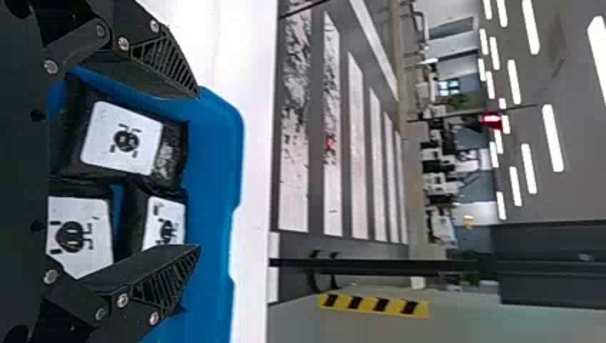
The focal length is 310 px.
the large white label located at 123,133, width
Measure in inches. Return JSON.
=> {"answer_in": 2.6}
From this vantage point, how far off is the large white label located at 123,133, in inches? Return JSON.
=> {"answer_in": 11.4}
